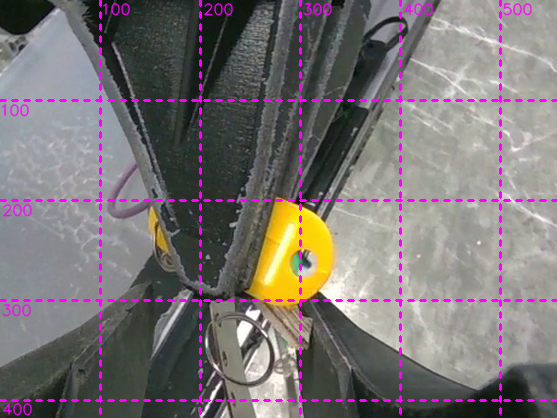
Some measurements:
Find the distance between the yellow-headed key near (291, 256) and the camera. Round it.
11cm.
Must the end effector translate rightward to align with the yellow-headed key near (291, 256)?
yes
